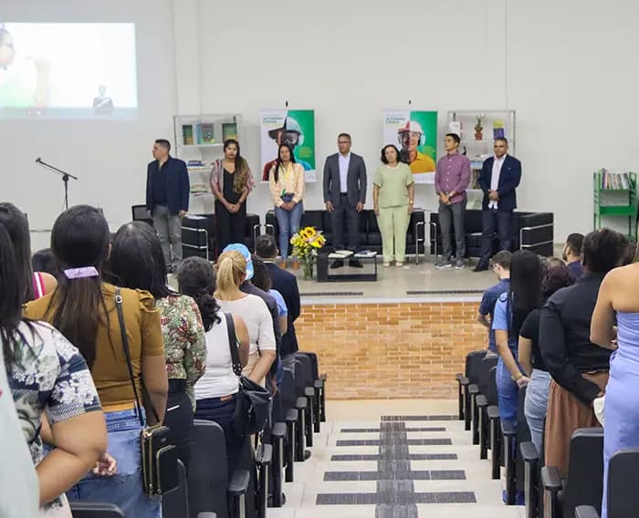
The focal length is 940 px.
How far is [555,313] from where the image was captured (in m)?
3.61

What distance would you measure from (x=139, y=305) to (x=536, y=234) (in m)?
9.43

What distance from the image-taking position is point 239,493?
330 centimetres

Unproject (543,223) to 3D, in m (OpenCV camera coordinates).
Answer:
(2.76, -0.43, 11.55)

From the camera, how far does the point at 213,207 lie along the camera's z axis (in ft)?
44.8

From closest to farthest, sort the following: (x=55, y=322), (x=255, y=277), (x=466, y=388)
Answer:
1. (x=55, y=322)
2. (x=255, y=277)
3. (x=466, y=388)

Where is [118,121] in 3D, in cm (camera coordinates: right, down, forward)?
(-289, -197, 1346)

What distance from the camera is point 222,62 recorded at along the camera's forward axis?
43.9 feet

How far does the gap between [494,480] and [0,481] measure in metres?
4.12

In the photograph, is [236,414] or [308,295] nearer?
[236,414]

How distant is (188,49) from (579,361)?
1064 centimetres

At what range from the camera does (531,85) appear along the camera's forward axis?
1323 cm

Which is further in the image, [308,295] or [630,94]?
[630,94]

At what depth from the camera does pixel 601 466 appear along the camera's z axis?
3.02 metres

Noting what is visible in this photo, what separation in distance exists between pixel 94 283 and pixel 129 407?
0.35 m

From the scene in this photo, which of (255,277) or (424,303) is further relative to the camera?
(424,303)

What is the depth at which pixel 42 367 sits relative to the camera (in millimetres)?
1711

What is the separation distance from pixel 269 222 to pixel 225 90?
2.19 m

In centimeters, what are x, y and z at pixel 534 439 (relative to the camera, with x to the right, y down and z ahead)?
(92, 77, 399)

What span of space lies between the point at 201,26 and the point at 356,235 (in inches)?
157

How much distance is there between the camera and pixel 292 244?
11617 mm

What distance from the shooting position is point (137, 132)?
13477 mm

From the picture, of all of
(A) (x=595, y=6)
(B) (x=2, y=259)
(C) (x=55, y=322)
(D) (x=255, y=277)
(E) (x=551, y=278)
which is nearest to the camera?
(B) (x=2, y=259)
